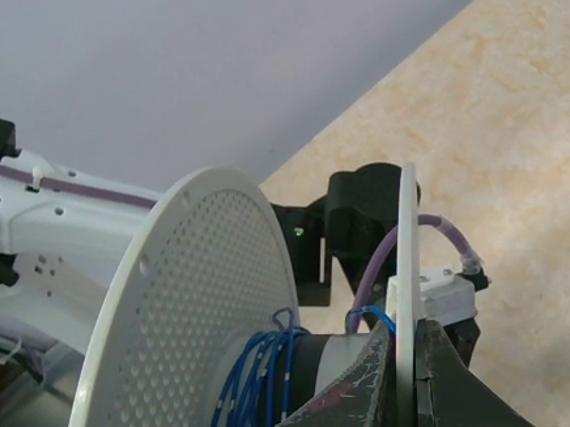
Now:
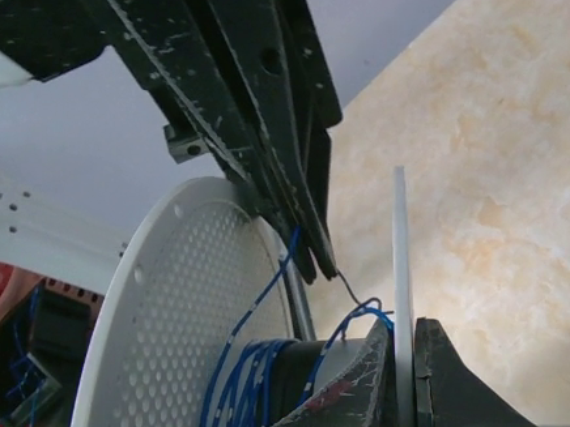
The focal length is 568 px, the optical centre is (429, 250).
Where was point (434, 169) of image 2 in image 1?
hidden
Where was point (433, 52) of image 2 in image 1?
[337, 145]
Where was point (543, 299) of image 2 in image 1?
hidden
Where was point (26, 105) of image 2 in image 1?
out of view
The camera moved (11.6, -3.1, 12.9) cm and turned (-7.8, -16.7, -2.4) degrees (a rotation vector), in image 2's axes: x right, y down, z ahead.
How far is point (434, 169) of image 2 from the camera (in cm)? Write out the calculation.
In image 1: hidden, so can't triangulate
Depth ≈ 62.9 cm
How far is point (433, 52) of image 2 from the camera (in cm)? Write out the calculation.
In image 1: (337, 145)
Lens distortion: small
Corrected for the turn = (337, 145) rotated by (7.8, 16.7, 2.4) degrees = (510, 62)
Shift in x = 510 - 433 = 77 px
Pixels from centre = 510 - 429 = 81 px
Depth = (focal length * move right - pixels from centre * move ahead) / shift = (568 * 11.6 - 81 * 12.9) / 77 = (6588.8 - 1044.9) / 77 = 5543.9 / 77 = 72.0 cm
